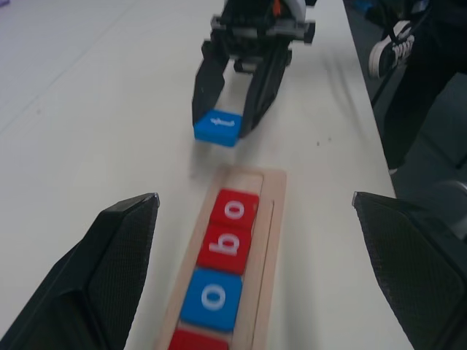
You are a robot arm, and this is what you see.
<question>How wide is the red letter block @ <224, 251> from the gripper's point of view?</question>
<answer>3.0 centimeters.</answer>
